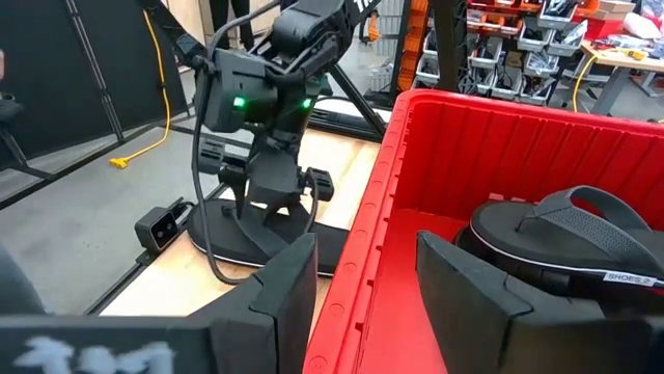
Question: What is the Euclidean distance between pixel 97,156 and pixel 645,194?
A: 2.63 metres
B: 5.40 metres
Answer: A

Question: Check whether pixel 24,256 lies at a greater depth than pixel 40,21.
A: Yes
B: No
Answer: B

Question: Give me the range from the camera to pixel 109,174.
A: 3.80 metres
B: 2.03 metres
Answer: B

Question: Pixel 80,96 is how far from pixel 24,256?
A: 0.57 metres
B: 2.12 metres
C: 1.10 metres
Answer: C

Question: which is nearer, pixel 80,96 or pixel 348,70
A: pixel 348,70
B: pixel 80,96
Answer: B

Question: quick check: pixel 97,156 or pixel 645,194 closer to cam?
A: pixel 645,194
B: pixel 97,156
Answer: A

